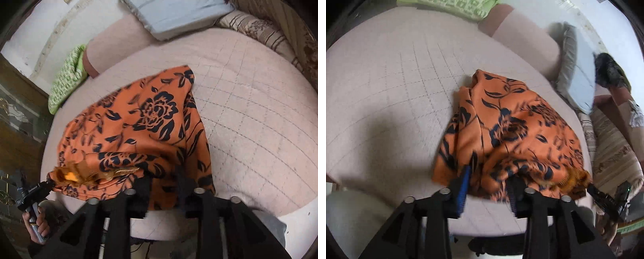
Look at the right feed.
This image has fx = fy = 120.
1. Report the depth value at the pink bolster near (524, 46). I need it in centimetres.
49.6 cm.
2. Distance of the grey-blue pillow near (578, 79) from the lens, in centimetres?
47.8 cm.
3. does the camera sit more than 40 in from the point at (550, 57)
No.
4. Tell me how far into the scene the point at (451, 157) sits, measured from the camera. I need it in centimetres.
16.1 cm.
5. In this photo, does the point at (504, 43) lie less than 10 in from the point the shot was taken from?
No.
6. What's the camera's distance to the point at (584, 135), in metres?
0.597 m.
